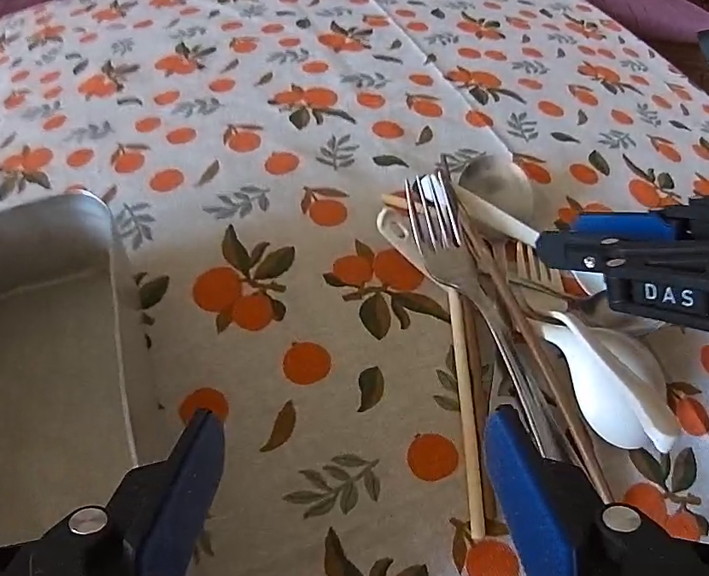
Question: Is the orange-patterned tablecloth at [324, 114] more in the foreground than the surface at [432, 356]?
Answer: No.

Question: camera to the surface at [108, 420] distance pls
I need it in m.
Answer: Its depth is about 0.202 m.

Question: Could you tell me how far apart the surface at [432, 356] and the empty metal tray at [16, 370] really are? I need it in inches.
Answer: Around 7.8 in, point to point.

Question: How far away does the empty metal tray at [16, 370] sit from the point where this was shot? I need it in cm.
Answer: I'd estimate 21.1 cm.

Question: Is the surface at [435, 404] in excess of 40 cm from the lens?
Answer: No.

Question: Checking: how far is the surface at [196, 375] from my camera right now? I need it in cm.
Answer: 22.1 cm from the camera.

